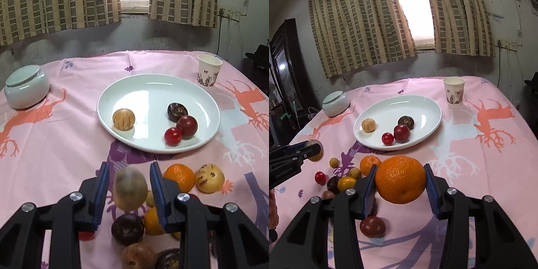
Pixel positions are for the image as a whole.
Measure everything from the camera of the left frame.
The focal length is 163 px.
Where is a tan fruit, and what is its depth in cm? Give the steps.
Location: (123, 119)
Edge pixels: (112, 119), (135, 119)
Apparent size = 135 − 112 = 23 px
Physical size ≈ 4.1 cm
Distance from the camera = focal length × physical size / apparent size = 163 × 4.1 / 23 = 29.1 cm
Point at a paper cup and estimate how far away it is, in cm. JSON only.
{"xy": [208, 70], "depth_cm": 37.8}
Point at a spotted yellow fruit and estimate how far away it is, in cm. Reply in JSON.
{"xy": [210, 178], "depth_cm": 20.6}
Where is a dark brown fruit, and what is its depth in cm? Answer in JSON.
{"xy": [128, 229], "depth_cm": 16.8}
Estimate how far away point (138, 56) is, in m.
0.562
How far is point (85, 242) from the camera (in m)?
0.167
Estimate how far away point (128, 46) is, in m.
0.990
